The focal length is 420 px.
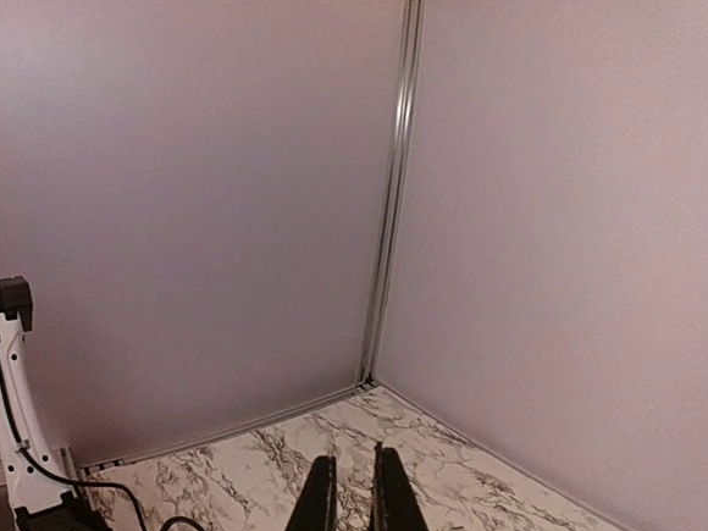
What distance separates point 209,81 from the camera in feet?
2.021

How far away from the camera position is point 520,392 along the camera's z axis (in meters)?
0.766

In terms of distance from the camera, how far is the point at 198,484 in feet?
2.034

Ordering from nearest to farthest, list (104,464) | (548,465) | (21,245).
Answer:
1. (21,245)
2. (104,464)
3. (548,465)

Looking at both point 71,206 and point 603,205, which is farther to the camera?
point 603,205

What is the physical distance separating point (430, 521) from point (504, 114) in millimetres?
745

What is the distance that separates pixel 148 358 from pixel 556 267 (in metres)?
0.746

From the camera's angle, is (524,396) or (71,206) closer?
(71,206)

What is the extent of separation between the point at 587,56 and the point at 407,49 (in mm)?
416

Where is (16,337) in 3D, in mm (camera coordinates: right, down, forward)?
(-298, 65, 286)

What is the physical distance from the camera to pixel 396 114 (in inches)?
36.17

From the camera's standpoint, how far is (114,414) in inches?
25.62

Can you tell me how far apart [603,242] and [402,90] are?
1.793 ft

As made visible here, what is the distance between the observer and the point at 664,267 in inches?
21.64

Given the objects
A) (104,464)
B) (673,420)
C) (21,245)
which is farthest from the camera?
(104,464)

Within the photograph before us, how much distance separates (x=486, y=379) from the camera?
0.823 m

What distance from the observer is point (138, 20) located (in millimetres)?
503

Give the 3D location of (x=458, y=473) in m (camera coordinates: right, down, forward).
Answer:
(0.203, 0.399, 0.731)

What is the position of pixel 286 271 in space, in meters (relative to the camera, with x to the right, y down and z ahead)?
(-0.135, 0.012, 0.837)

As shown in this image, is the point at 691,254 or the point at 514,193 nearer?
the point at 691,254

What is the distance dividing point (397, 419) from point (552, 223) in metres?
0.524

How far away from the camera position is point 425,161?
900 millimetres

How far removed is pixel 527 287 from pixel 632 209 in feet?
0.806
